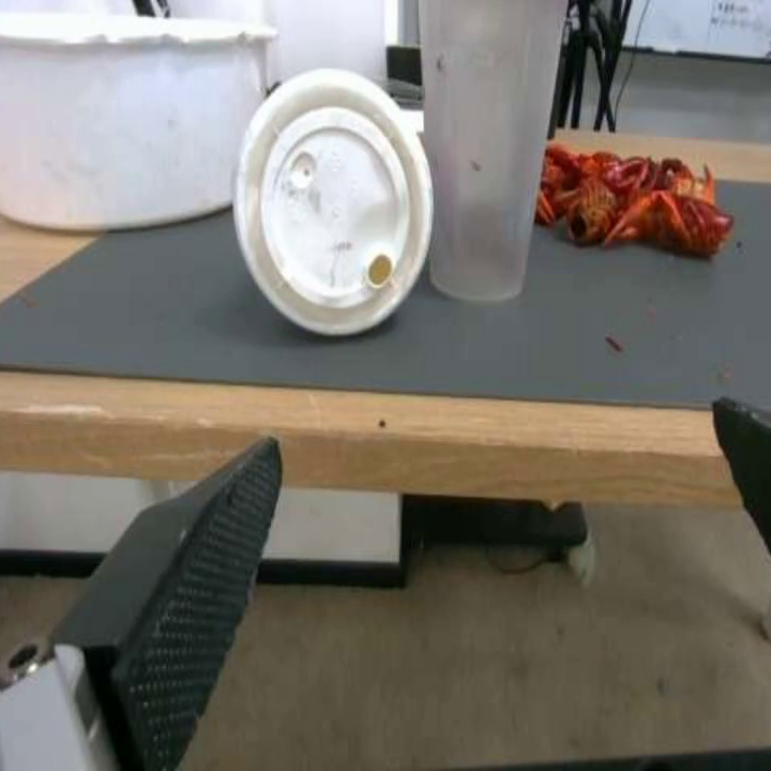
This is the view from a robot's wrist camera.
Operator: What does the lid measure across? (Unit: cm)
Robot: 8.7 cm
